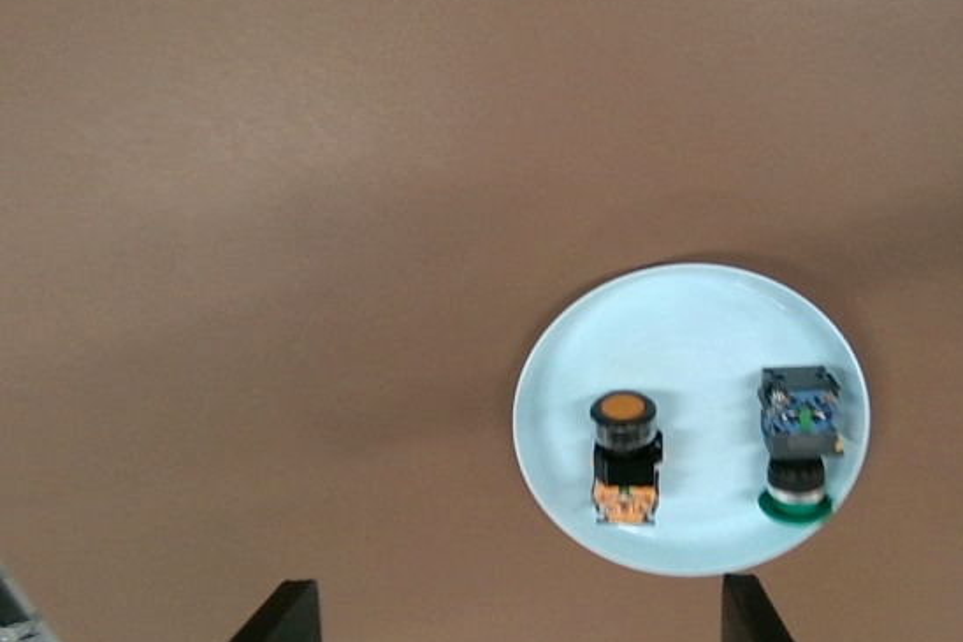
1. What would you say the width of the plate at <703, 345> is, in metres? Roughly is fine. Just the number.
0.18
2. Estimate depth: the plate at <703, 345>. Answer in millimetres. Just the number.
353
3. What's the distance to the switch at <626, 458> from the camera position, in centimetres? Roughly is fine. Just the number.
35
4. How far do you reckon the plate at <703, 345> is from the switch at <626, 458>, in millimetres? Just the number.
70
